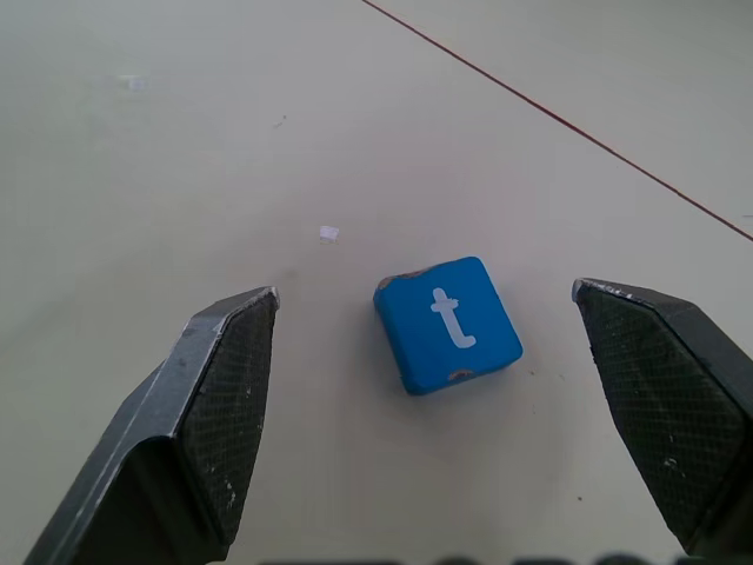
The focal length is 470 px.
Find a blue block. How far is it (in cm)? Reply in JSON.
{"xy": [451, 334], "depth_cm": 11.5}
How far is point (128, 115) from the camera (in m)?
0.15
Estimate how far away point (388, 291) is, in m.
0.12
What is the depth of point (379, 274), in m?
0.13
